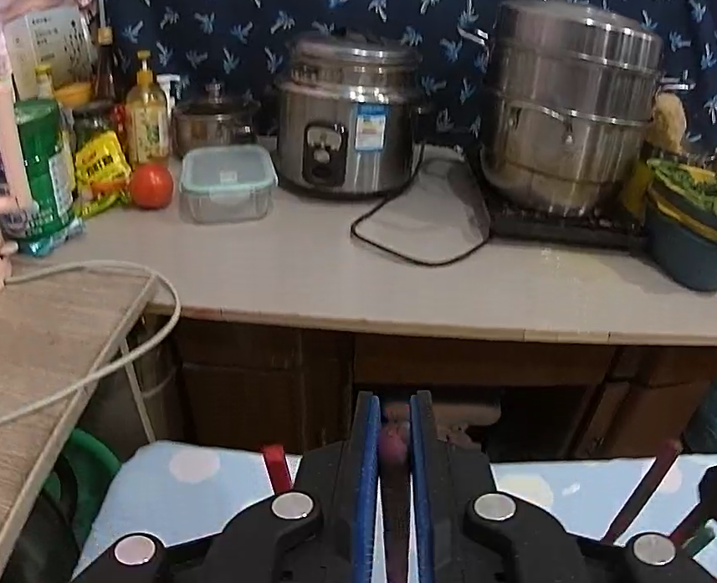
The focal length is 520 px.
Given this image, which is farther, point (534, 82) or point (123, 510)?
point (534, 82)

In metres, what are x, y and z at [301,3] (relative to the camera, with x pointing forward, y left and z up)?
(0.927, 0.124, 0.582)

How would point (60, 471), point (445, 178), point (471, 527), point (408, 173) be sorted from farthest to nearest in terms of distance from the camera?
point (445, 178) → point (408, 173) → point (60, 471) → point (471, 527)

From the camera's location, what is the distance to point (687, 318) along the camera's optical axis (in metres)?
0.628

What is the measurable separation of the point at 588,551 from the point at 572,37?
0.717 metres

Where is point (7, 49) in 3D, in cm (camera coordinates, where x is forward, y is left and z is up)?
(72.2, 67.2, 44.0)

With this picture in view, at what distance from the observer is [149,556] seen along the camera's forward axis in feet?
0.216

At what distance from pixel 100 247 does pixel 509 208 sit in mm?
626

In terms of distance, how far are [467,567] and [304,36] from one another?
85.4 cm

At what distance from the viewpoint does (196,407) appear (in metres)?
0.850

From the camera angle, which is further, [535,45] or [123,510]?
[535,45]

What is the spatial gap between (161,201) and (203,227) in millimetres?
110

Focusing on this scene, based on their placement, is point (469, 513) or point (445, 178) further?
point (445, 178)

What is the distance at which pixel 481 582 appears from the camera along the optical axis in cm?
6.4

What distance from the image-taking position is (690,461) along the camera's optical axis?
0.444 meters

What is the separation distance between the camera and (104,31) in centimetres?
81.0

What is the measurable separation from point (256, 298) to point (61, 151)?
37.3 cm

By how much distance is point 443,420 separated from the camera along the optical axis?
1130 mm

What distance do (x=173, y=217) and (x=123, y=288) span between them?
0.799 ft

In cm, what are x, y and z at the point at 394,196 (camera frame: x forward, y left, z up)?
(89.3, -6.3, 16.6)

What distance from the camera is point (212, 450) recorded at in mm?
466

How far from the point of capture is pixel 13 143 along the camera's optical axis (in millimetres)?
477

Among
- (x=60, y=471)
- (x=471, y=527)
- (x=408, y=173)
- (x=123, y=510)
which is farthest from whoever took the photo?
(x=408, y=173)
